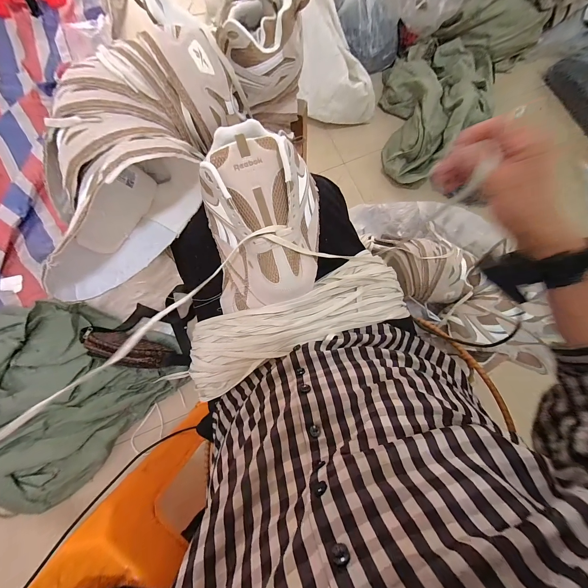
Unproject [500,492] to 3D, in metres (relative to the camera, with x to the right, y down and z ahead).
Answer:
(0.141, 0.135, 0.175)

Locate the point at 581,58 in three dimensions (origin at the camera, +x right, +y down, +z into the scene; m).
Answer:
(1.069, -0.876, 0.958)

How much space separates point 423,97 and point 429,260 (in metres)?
0.682

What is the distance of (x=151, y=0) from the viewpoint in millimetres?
335

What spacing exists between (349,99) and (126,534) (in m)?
1.212

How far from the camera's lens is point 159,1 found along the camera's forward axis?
1.173 feet

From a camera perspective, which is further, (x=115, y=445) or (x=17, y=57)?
(x=17, y=57)

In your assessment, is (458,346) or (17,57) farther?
(17,57)

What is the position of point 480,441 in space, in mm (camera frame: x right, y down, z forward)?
(152, 120, 210)

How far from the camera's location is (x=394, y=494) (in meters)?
0.185

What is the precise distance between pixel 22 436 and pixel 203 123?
3.445 feet

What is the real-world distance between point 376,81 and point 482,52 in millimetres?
374

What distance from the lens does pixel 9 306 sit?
0.902m

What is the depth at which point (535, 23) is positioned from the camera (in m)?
0.926

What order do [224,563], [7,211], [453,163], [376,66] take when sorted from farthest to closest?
1. [376,66]
2. [7,211]
3. [453,163]
4. [224,563]

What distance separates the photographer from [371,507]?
0.180m

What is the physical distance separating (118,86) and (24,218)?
0.966 meters

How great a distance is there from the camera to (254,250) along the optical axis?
34.1 cm

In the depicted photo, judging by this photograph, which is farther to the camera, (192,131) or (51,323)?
(51,323)

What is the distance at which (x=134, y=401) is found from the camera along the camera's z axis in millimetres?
763

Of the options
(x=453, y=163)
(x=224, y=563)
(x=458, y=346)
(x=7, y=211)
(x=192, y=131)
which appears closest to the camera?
(x=224, y=563)

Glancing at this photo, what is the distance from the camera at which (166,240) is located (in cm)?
40.2

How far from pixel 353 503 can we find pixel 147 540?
0.355m
